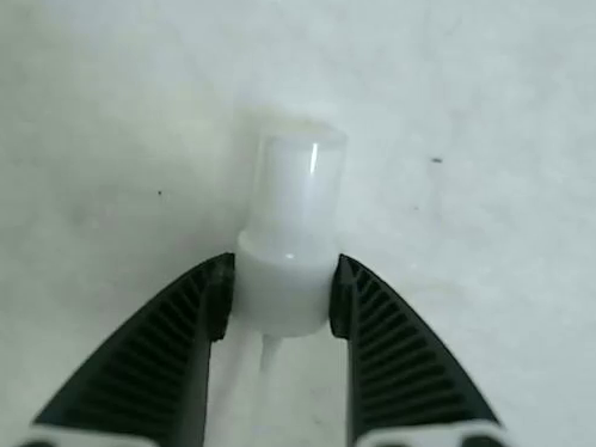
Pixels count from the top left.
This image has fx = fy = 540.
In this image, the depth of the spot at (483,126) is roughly 5 in.
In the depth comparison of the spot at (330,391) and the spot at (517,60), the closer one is the spot at (517,60).
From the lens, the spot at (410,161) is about 5 in away.
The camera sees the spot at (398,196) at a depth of 5 in.
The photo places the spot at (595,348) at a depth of 6 in.
